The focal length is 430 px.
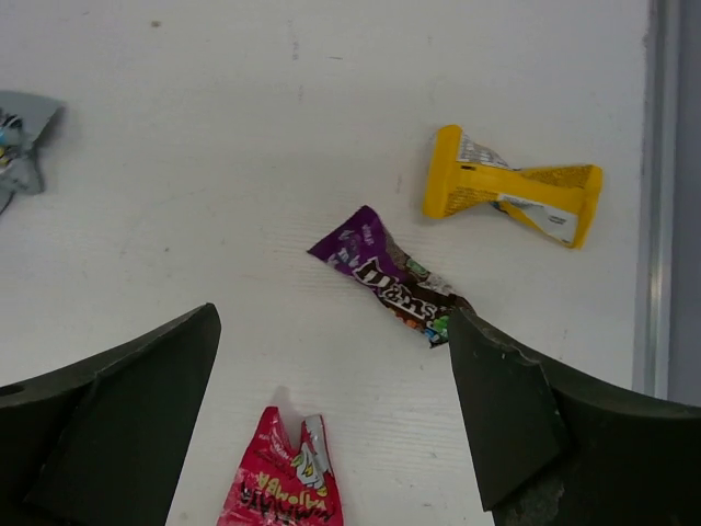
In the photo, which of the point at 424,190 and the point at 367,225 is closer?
the point at 367,225

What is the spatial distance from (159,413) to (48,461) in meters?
0.038

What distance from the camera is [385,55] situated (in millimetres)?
332

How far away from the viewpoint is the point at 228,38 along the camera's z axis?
332mm

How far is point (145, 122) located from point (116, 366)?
0.296 metres

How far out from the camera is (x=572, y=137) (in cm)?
32.9

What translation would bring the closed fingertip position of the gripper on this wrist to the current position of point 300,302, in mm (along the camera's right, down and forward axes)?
(-31, 8, 173)

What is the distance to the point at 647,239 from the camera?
331mm

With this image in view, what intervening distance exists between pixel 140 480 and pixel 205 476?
252mm

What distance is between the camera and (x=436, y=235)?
32.5 cm

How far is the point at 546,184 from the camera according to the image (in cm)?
29.1

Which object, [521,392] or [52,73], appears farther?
[52,73]

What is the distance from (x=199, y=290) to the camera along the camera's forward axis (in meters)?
0.323

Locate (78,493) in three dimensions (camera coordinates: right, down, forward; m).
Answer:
(-0.048, 0.039, 0.074)

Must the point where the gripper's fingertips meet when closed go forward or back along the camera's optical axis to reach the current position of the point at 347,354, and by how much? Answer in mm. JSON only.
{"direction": "forward", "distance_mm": 171}

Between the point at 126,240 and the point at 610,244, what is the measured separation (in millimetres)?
369

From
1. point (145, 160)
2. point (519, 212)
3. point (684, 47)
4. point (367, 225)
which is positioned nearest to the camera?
point (367, 225)

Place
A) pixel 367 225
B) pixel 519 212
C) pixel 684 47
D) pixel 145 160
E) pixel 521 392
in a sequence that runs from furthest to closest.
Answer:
pixel 684 47
pixel 145 160
pixel 519 212
pixel 367 225
pixel 521 392

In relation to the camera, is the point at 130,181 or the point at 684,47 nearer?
the point at 130,181

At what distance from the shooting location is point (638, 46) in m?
0.333

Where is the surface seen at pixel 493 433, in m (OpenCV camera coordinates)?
(0.035, 0.040, 0.105)

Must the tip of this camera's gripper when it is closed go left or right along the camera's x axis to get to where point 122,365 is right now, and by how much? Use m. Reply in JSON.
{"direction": "left", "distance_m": 0.042}

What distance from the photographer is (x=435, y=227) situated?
325mm

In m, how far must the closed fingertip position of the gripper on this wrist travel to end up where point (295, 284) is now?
0.177

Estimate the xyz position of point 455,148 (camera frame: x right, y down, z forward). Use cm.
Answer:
(7.1, -8.2, 29.1)

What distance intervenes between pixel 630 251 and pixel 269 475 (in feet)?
1.038

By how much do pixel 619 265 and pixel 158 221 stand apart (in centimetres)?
35.3
